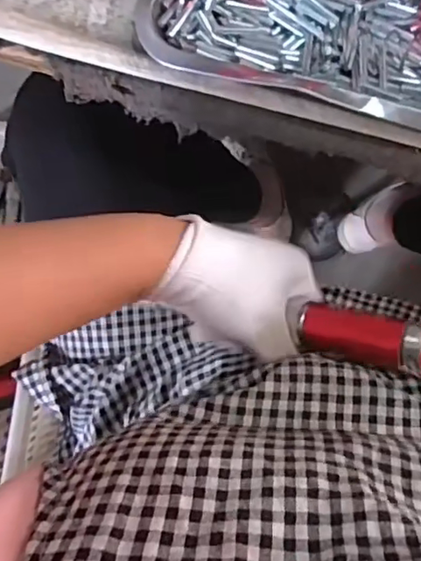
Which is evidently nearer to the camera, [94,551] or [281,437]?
[94,551]

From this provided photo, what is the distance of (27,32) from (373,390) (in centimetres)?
30.7

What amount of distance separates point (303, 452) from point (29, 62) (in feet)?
0.972

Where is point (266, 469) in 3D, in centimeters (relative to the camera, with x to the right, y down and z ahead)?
(2.4, 8.0, 23.2)

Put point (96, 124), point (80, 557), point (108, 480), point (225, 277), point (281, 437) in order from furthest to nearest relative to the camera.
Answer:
1. point (96, 124)
2. point (225, 277)
3. point (281, 437)
4. point (108, 480)
5. point (80, 557)

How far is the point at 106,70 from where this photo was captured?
13.73 inches

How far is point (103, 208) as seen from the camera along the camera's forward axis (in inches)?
21.36

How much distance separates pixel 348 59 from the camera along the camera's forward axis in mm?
328

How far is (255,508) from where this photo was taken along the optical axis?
0.705ft

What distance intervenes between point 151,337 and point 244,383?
0.178 m

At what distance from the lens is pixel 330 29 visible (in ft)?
1.084

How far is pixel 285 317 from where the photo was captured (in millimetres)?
333

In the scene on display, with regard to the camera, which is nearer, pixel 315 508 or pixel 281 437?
pixel 315 508

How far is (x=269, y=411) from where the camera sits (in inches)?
11.98

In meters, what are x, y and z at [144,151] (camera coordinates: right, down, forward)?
(-0.064, -0.129, 0.547)

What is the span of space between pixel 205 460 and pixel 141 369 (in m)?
0.224

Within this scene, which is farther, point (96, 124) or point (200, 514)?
point (96, 124)

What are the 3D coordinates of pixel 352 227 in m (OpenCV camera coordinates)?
(0.235, -0.089, 0.876)

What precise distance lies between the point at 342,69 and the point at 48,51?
18.7 centimetres

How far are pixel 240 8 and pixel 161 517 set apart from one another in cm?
29.1

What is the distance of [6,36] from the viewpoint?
35.5 centimetres

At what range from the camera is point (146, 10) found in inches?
12.73

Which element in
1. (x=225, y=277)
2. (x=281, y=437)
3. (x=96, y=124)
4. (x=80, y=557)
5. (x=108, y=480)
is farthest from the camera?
(x=96, y=124)
